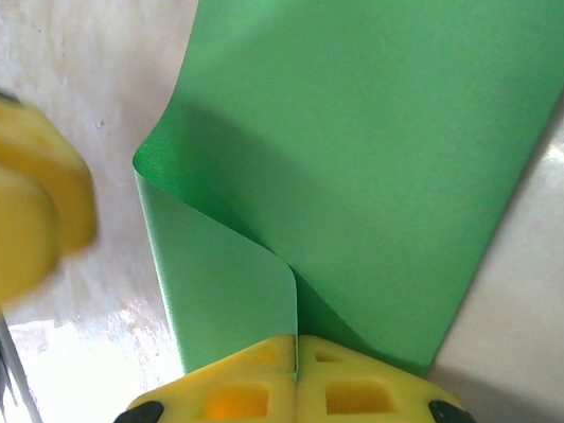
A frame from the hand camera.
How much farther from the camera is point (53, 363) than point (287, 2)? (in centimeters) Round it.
12 centimeters
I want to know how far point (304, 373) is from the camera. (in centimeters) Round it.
7 centimeters
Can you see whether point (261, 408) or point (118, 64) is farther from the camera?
point (118, 64)
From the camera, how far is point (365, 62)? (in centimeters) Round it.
8 centimeters
